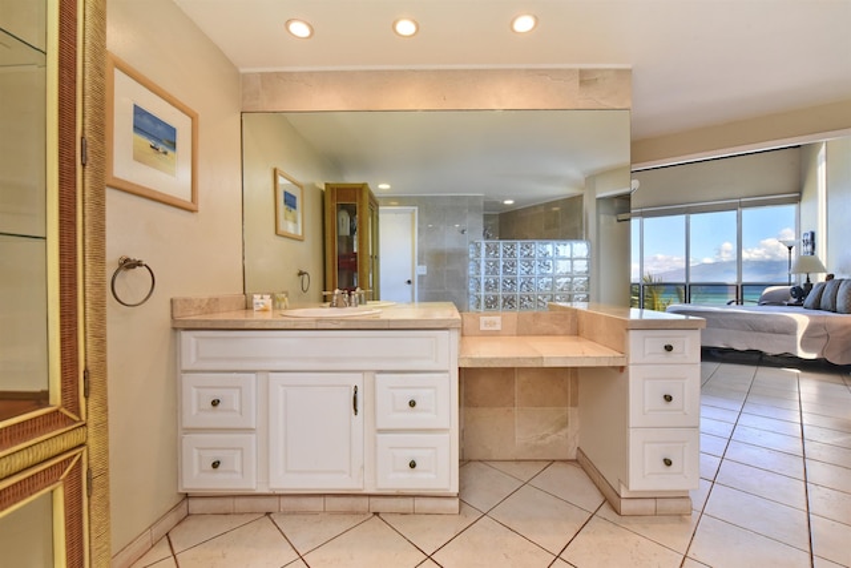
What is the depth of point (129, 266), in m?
1.20
